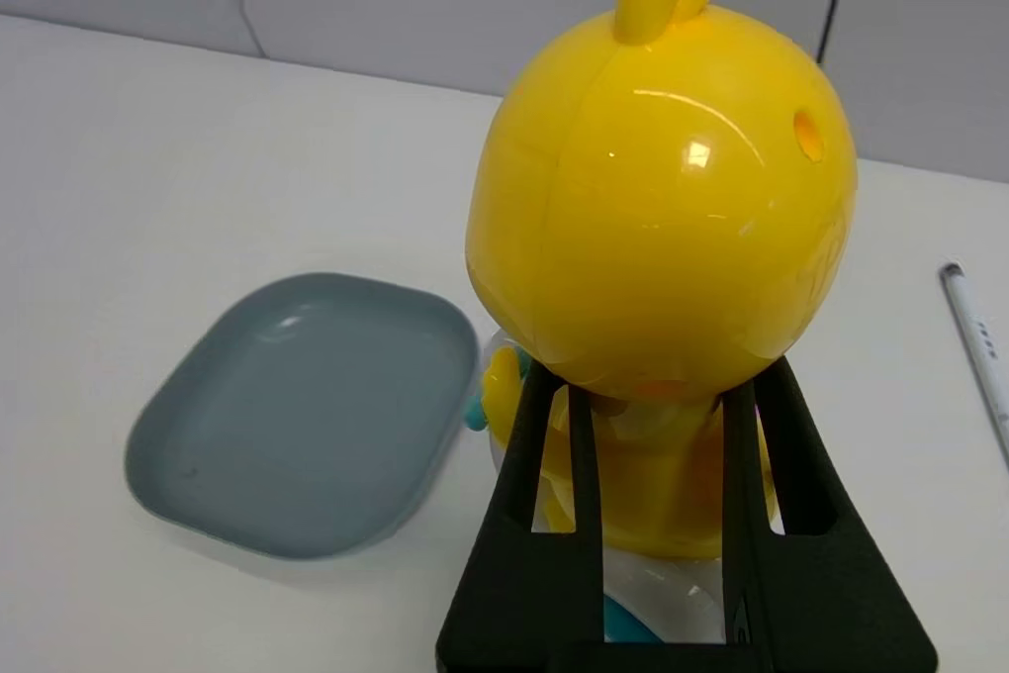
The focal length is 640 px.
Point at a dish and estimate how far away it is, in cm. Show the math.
Location: (301, 414)
Endpoints: (253, 551), (350, 276)
Apparent size = √((350 - 253)² + (551 - 276)²) = 292 px
Physical size ≈ 13.7 cm
Distance from the camera = focal length · physical size / apparent size = 640 · 13.7 / 292 = 30.0 cm
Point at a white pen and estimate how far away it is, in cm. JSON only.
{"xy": [1000, 395], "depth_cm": 28.9}
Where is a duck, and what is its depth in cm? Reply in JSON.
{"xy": [660, 197], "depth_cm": 7.7}
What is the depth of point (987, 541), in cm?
25.4
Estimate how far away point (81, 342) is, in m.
0.33
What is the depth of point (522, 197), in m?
0.08
